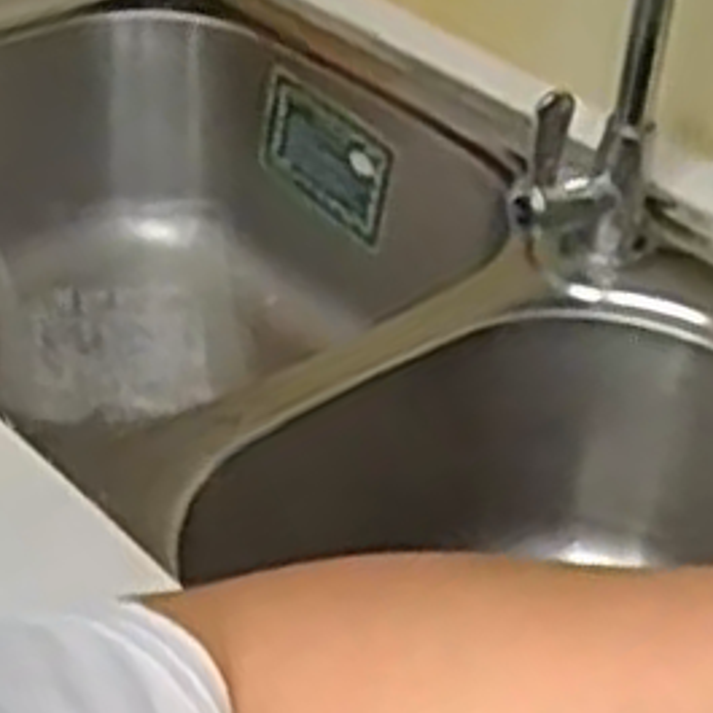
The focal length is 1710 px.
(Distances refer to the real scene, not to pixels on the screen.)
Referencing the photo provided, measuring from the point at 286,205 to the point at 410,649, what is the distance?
0.79m

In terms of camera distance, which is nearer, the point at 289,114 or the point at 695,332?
the point at 695,332

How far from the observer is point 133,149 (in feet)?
3.74

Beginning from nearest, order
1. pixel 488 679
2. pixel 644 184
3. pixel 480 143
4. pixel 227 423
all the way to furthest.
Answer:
pixel 488 679 → pixel 227 423 → pixel 644 184 → pixel 480 143

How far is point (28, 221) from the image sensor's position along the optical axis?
1144 millimetres

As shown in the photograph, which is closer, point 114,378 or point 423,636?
point 423,636

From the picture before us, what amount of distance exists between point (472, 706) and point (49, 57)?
0.84m

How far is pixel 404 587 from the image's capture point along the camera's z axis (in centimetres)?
36.3

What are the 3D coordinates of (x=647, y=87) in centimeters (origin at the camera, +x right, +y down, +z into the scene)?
(13.7, -12.8, 81.5)

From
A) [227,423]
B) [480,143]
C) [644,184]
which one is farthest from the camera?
[480,143]

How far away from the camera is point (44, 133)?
44.10 inches

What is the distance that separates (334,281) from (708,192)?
0.956 ft

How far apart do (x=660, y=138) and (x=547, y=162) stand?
0.09 meters

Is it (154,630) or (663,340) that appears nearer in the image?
(154,630)

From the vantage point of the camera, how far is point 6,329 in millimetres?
1105

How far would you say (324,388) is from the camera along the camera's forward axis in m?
0.79

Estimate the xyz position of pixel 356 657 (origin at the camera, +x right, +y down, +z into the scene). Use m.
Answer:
(0.000, 0.062, 0.353)

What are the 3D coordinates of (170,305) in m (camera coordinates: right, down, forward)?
(-0.119, -0.033, 1.089)

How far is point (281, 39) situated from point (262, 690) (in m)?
0.79

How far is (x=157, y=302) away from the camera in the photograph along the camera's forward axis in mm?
1088

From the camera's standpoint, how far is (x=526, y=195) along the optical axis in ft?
2.71

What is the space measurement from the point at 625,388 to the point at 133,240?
437 mm

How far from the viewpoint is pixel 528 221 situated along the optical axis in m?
0.83
